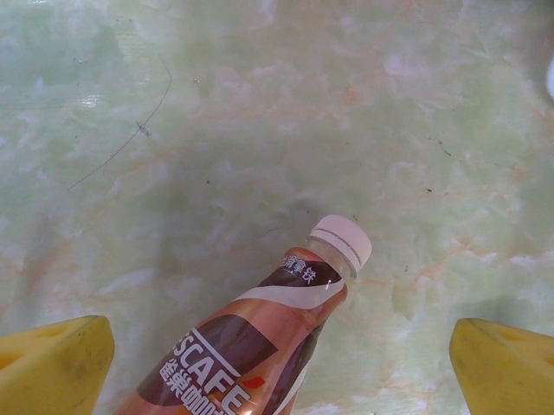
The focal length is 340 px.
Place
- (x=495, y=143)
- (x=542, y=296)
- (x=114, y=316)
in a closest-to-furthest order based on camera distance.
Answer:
(x=114, y=316) < (x=542, y=296) < (x=495, y=143)

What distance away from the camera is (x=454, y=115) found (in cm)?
22.9

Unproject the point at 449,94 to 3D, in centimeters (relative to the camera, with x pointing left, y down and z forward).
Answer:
(-11.9, -7.8, 23.2)

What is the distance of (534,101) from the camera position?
239mm

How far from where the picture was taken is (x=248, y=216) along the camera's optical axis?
19.8 centimetres

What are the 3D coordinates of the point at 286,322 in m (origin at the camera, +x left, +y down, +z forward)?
(-0.004, 0.049, 0.144)

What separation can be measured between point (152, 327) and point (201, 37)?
0.180m

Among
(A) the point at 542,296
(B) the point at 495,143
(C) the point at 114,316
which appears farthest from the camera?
(B) the point at 495,143

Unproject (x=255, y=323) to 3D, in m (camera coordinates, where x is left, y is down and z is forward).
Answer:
(0.009, 0.048, 0.141)

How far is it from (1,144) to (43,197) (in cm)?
4.1

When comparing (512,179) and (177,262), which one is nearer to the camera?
(177,262)

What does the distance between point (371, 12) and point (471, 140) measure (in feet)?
0.374

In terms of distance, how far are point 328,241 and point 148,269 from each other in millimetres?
99

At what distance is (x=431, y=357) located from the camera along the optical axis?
19.1 centimetres

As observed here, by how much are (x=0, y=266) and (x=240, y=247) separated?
0.414 feet

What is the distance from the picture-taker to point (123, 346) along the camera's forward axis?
0.175 m

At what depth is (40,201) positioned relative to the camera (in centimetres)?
18.7

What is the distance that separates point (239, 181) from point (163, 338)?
0.313 feet

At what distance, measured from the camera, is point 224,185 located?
20.1 centimetres

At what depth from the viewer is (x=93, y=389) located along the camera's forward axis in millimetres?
86

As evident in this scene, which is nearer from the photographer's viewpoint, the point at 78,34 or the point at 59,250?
the point at 59,250

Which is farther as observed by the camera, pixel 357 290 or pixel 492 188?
pixel 492 188

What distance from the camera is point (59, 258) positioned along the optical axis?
0.182 meters
